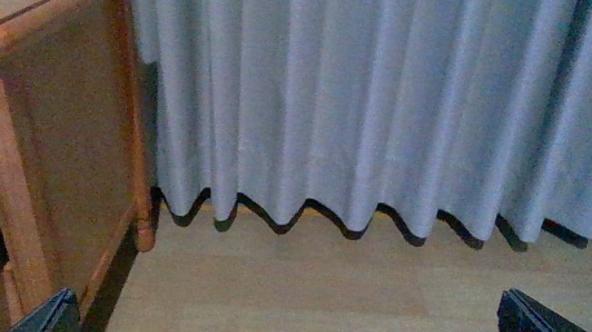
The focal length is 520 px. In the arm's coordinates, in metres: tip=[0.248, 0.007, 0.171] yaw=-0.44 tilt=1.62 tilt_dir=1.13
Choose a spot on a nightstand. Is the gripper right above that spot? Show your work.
Nightstand: pixel (23, 20)
Going straight down, the gripper lands: below the image
Gap right in the image ≈ -0.194 m
Gap up in the image ≈ 0.370 m
Image right, in the arm's axes = (cos(yaw), sin(yaw)) = (cos(-0.44), sin(-0.44)) = (0.905, -0.426)
Image up, in the arm's axes = (-sin(yaw), cos(yaw)) = (0.426, 0.905)
Move = gap right * image right + gap up * image up = -0.194 * (0.905, -0.426) + 0.370 * (0.426, 0.905) = (-0.018, 0.417) m
Target = tip + move = (0.248, 0.007) + (-0.018, 0.417) = (0.230, 0.424) m
Distance to move = sqrt((-0.018)^2 + 0.417^2) = 0.417 m
Lined up (within 0.02 m)? 0.417 >= 0.02, so no
